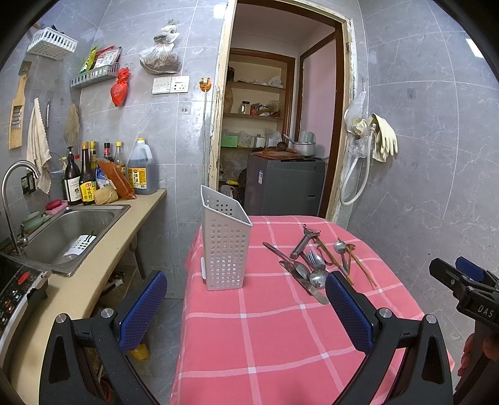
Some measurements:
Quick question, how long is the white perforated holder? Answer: 18.4 centimeters.
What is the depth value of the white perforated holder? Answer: 30.3 centimeters.
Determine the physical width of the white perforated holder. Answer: 7.4 centimeters.
